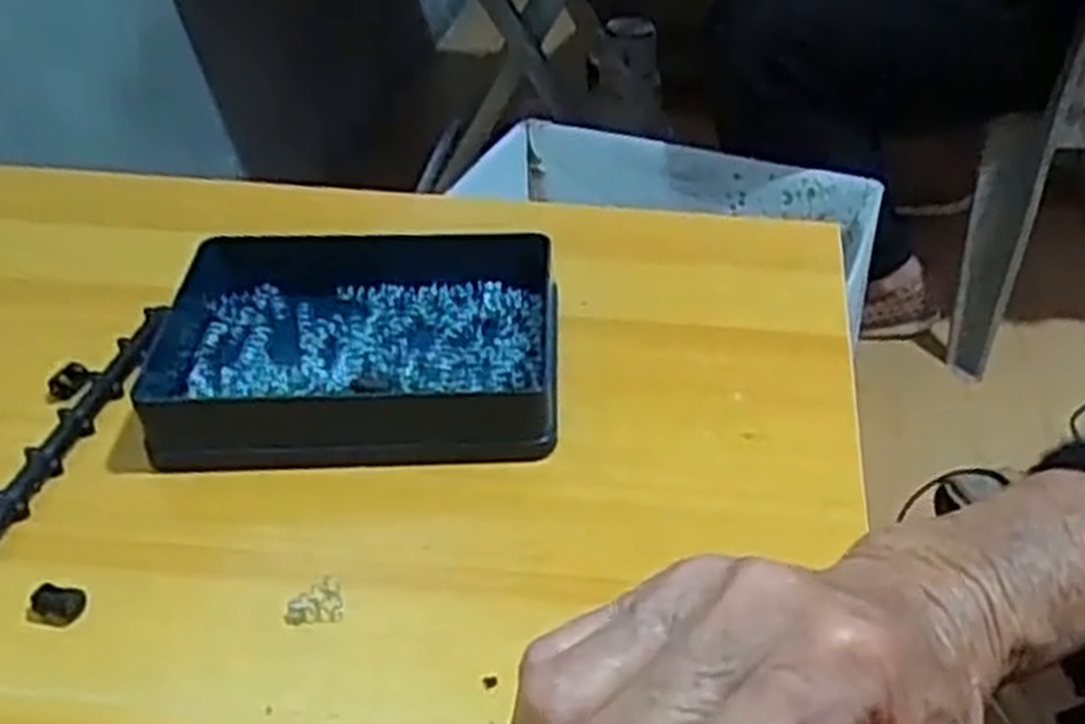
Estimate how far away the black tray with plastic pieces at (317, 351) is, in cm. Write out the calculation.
Edges: (141, 361), (556, 359)
Actual size ≈ 16.4 cm
Apparent size = sqrt((556 - 141)^2 + (361 - 359)^2) = 415 px
Focal length ≈ 1050 px
Depth = focal length * actual size / apparent size = 1050 * 16.4 / 415 = 41.5 cm
